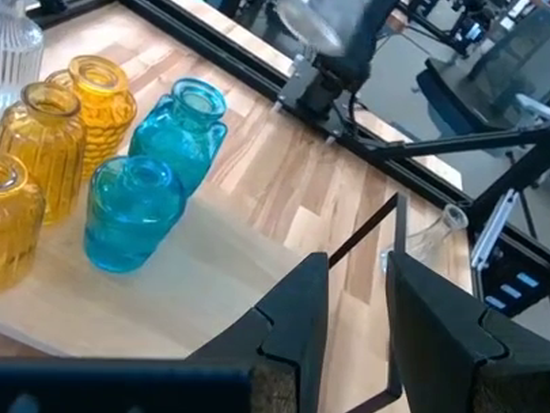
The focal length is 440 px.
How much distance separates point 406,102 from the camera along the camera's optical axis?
111.80 inches

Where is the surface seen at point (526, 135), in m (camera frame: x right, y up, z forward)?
(0.418, 0.118, 0.686)

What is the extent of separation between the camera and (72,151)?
1.107 ft

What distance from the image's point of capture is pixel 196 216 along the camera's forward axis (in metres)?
0.460

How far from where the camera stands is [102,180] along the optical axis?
12.98 inches

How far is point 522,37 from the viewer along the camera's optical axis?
8.040ft

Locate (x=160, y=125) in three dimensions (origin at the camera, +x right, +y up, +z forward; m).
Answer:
(-0.091, 0.066, 0.368)

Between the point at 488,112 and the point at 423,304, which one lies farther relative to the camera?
the point at 488,112

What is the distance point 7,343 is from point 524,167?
74.8cm

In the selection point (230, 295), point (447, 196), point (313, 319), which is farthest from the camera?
point (447, 196)

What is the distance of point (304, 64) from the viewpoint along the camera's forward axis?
75.2 centimetres

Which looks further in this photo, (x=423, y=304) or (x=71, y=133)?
(x=71, y=133)

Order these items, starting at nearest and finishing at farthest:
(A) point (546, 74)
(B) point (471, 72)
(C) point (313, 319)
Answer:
1. (C) point (313, 319)
2. (A) point (546, 74)
3. (B) point (471, 72)

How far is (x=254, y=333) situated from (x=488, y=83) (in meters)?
2.864

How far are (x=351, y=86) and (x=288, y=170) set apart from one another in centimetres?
18.4

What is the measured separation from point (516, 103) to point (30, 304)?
2.615 metres

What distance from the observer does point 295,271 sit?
93mm

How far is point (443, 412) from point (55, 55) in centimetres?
64.4

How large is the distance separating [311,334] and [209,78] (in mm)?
703

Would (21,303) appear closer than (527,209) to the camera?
Yes

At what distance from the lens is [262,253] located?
1.540ft

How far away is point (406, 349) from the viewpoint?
0.085 m

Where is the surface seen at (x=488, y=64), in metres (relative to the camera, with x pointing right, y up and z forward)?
(1.307, 0.871, 2.545)
